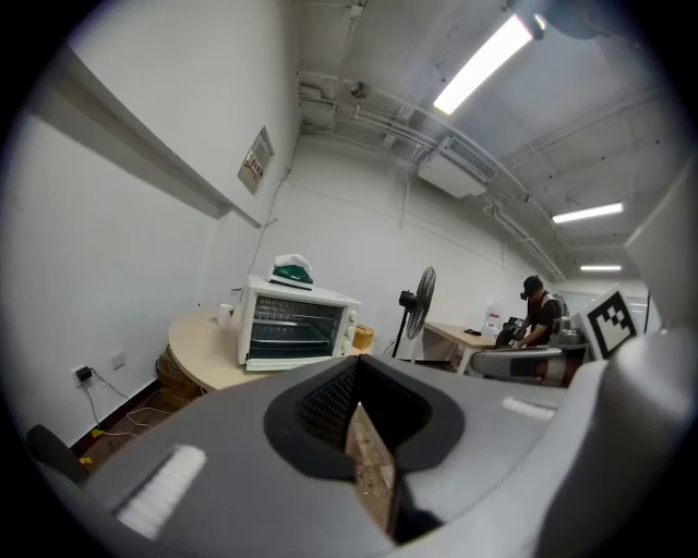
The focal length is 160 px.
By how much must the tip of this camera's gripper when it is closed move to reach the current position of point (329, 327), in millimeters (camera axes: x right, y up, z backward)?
(-98, -151, -546)

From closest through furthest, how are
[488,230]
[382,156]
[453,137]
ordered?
[453,137] < [382,156] < [488,230]

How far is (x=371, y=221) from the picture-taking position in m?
2.167

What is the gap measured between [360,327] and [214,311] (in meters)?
0.822

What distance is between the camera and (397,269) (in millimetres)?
2258

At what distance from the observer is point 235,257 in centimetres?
144.3

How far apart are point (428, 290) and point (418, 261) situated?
3.625 feet

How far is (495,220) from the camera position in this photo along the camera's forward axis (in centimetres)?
279.6

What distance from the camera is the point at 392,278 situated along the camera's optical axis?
2.240 metres

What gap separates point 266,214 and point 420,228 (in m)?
2.148

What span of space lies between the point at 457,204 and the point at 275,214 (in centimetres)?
297.8

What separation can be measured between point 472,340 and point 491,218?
2763mm

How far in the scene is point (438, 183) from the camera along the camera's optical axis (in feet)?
7.239

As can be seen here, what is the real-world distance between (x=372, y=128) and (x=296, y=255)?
2.256 metres

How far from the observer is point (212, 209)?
3.348 feet

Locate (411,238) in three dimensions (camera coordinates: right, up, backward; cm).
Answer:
(88.2, 59.0, -230.9)

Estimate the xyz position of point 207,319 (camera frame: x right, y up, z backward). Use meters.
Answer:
(-0.674, -0.197, -0.612)

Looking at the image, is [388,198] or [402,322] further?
[388,198]

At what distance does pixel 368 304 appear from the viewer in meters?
2.167

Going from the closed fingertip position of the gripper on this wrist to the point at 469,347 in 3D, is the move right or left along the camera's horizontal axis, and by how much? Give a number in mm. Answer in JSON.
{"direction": "right", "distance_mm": 1238}

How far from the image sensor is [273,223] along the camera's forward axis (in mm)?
1879

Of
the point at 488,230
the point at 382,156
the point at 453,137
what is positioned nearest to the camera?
the point at 453,137

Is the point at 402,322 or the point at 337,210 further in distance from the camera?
the point at 337,210

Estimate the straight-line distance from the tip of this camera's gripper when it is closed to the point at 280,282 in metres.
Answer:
0.498

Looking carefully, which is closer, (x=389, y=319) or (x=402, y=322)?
(x=402, y=322)

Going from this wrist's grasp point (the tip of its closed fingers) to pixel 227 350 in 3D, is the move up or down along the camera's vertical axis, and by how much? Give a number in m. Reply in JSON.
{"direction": "down", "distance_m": 0.203}

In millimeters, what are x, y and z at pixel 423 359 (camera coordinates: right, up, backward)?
(1187, -1346, -2433)
